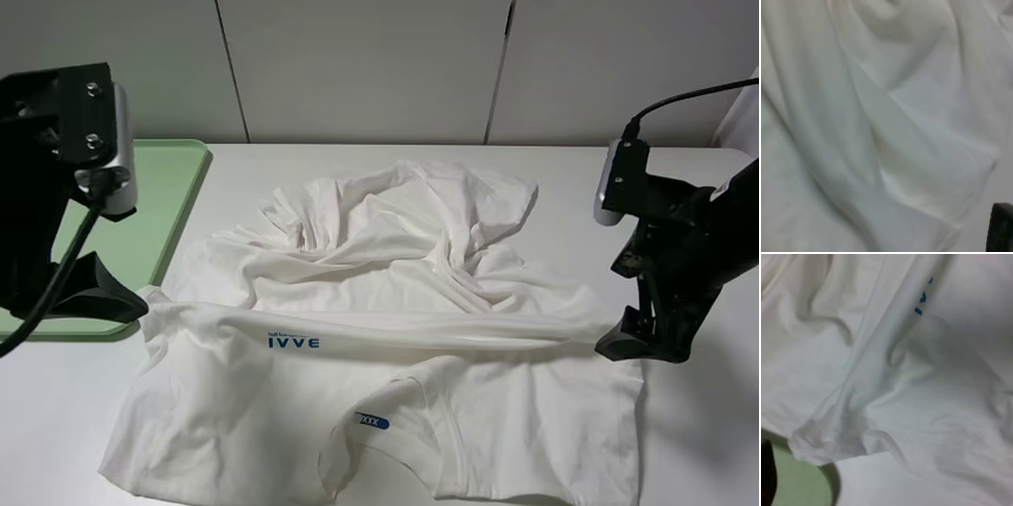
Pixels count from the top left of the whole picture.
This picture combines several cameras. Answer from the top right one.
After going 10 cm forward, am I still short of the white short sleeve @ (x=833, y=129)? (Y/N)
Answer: N
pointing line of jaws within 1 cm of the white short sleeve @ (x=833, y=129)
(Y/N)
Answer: N
